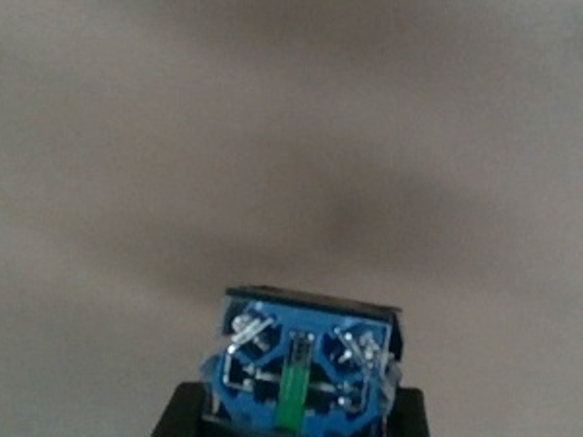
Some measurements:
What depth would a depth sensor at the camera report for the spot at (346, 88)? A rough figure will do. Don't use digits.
Nine inches
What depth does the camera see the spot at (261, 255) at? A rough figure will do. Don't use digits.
Ten inches
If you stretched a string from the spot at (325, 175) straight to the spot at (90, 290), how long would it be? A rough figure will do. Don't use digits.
Four inches
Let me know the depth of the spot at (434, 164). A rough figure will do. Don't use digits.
Nine inches
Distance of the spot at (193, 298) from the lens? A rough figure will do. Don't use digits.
Eleven inches
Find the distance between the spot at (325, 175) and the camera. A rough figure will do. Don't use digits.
Ten inches
